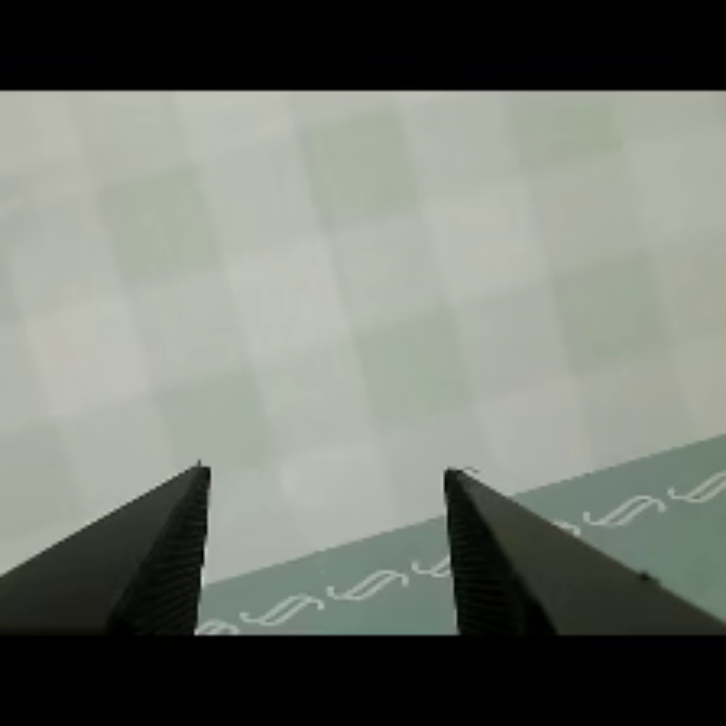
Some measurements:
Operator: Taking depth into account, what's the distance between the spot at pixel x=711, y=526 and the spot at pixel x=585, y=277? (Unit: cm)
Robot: 10.8 cm
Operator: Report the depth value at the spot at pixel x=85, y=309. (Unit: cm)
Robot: 28.7 cm
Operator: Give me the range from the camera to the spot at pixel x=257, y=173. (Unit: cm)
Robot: 28.5 cm
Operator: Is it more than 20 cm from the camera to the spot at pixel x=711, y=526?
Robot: Yes
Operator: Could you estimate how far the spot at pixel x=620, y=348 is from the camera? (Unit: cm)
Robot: 29.3 cm
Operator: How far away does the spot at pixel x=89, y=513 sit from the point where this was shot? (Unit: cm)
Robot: 29.3 cm
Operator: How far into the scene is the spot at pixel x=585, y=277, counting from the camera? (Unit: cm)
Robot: 29.0 cm
